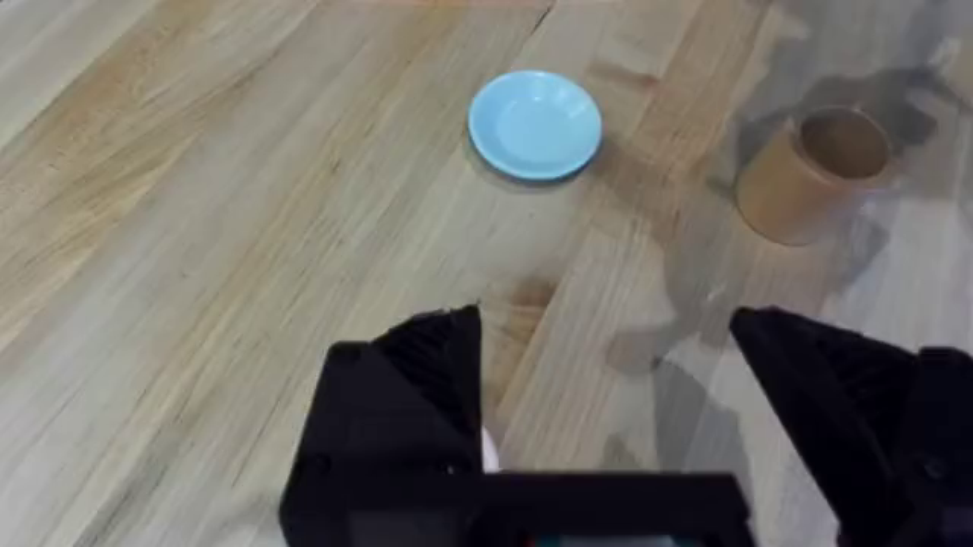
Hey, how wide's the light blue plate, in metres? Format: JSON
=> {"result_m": 0.079}
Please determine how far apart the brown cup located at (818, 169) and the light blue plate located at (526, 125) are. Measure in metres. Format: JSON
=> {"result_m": 0.158}
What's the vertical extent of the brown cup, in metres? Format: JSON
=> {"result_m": 0.058}
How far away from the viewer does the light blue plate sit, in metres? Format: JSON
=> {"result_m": 0.337}
